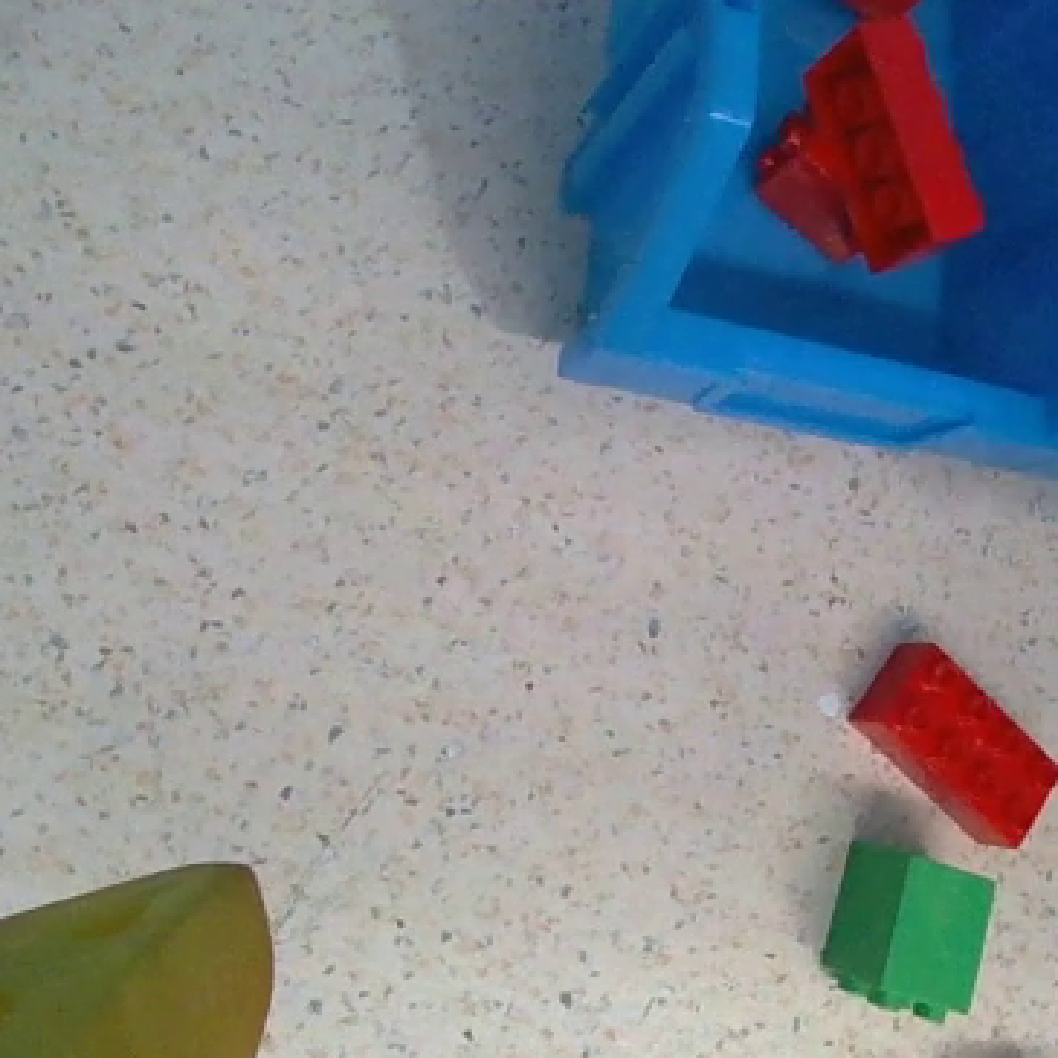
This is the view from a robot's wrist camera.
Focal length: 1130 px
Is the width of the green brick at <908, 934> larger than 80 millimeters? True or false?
false

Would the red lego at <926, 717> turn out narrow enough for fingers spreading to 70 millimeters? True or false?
true

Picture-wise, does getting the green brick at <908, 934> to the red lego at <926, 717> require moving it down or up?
up

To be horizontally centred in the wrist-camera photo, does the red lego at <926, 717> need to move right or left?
left

